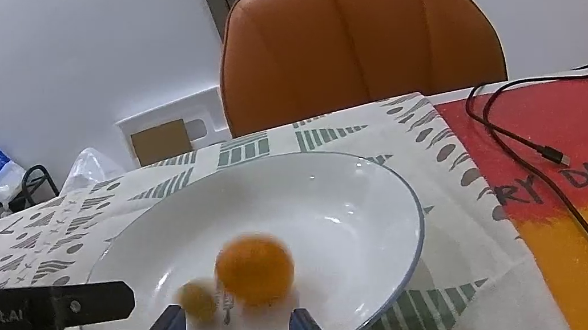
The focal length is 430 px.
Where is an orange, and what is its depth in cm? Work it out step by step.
Pixel: (253, 266)
Endpoints: (217, 277), (292, 261)
Size in pixels = √((292 − 217)² + (277 − 261)²) = 77 px
True size ≈ 4.2 cm
Depth = focal length × true size ÷ size in pixels = 430 × 4.2 ÷ 77 = 23.5 cm
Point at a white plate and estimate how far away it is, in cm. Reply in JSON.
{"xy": [348, 220], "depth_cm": 26.3}
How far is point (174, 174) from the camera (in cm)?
46.7
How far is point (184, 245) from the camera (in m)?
0.31
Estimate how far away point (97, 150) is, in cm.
182.4
